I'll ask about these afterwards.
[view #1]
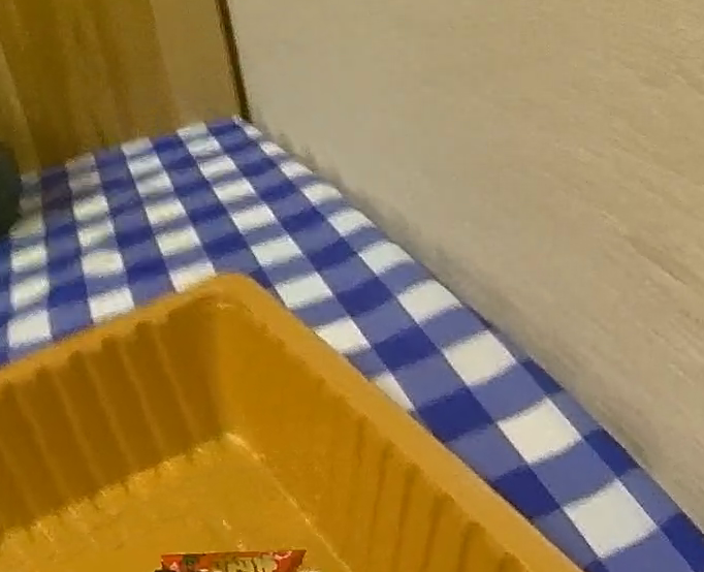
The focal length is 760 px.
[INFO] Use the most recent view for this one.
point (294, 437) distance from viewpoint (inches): 12
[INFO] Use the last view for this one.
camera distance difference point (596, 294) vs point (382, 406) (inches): 2
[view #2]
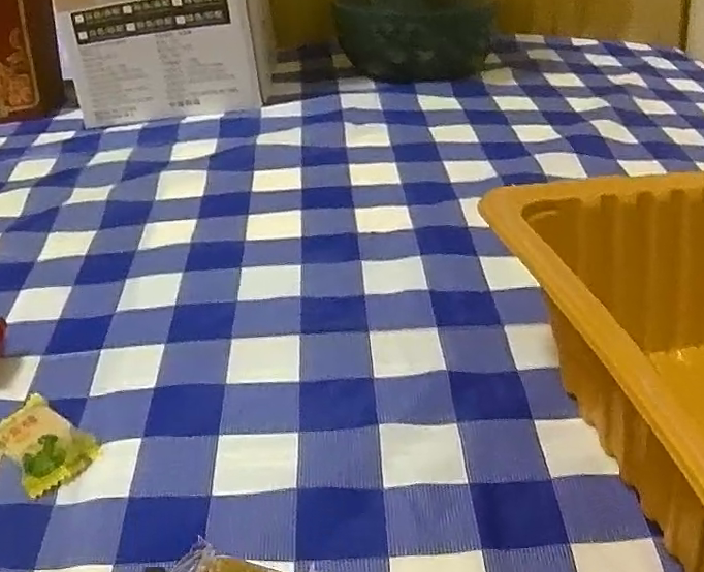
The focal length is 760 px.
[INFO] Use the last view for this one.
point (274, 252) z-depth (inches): 14
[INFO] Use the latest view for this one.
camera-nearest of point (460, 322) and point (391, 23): point (460, 322)
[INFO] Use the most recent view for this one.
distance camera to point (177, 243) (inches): 15
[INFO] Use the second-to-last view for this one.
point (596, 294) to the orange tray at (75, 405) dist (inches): 9
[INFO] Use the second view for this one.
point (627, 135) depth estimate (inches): 19
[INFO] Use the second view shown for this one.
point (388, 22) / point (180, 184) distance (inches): 8
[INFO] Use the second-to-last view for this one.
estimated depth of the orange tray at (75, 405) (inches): 12
